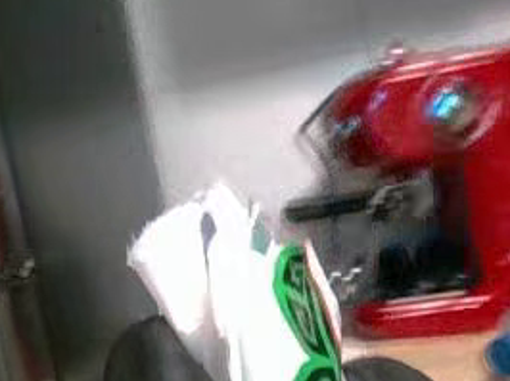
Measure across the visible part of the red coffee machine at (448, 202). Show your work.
Physical size ≈ 25.2 cm
Endpoints: (434, 54), (462, 332)
Size in the image = √((462 - 434)² + (332 - 54)²) = 279 px
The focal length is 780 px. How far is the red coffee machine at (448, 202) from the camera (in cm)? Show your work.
Distance = focal length · physical size / size in the image = 780 · 25.2 / 279 = 70.5 cm
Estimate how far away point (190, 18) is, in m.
0.914
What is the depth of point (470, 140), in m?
0.693
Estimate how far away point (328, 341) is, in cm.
9.0
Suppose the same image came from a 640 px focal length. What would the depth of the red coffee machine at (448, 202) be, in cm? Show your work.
Distance = focal length · physical size / size in the image = 640 · 25.2 / 279 = 57.8 cm
